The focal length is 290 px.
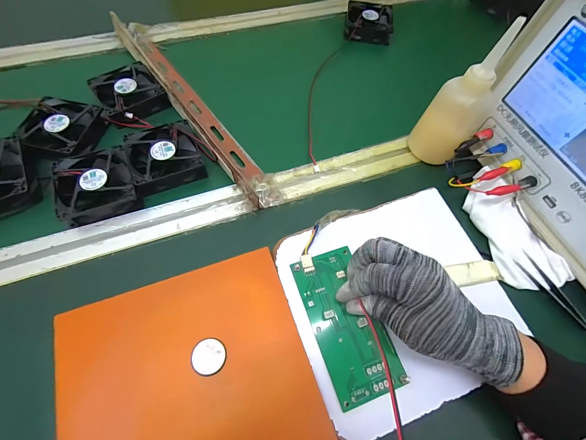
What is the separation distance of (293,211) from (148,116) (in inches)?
9.74

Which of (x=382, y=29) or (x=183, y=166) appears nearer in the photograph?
(x=183, y=166)

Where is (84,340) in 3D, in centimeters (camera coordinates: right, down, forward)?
(-17.6, 10.2, 24.7)

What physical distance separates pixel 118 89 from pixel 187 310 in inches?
12.28

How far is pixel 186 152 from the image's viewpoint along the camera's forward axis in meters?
0.362

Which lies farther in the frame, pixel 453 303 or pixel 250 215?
pixel 250 215

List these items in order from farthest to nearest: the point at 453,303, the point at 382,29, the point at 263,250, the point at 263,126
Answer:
the point at 263,126 → the point at 382,29 → the point at 263,250 → the point at 453,303

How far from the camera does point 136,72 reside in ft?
1.347

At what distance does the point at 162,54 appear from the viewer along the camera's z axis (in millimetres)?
457

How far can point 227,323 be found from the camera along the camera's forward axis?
270mm

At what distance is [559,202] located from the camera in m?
0.311

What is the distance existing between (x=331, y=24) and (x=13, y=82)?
1.684ft

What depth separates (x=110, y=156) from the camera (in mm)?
341

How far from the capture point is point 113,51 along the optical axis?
1.502 feet

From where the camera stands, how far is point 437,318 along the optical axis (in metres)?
0.222

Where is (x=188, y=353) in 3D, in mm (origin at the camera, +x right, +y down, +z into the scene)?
(-92, 117, 256)

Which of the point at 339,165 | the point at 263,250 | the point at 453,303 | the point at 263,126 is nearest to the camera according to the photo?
the point at 453,303

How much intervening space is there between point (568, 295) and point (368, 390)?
23.9cm

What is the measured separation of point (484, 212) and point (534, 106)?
0.389ft

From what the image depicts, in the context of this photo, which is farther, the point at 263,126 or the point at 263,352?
the point at 263,126

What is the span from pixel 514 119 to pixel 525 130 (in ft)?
0.057

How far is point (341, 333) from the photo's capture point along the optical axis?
0.891 ft

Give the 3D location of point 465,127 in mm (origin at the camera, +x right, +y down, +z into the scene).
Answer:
(195, -105, 331)
